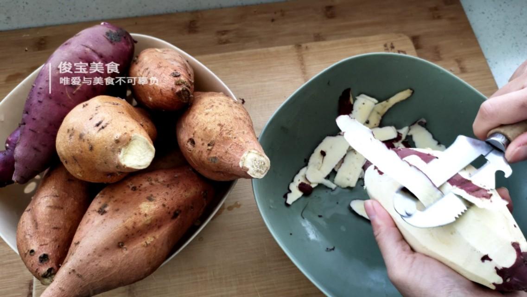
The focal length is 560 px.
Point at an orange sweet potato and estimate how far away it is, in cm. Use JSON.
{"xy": [51, 222], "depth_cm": 54.3}
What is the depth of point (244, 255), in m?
0.658
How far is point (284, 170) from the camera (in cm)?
66.5
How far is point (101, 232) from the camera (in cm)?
51.8
